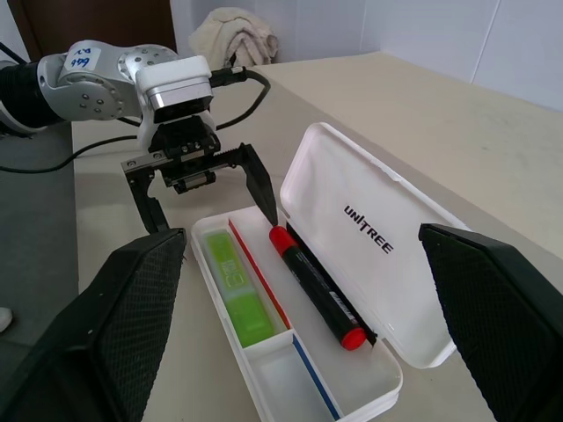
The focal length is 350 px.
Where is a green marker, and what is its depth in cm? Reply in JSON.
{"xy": [244, 308], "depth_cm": 24.2}
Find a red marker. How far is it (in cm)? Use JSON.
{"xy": [339, 318], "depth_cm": 23.5}
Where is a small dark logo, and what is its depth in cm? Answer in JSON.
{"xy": [358, 219], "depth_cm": 25.5}
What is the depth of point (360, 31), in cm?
88.1
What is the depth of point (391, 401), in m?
0.198
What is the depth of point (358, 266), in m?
0.254
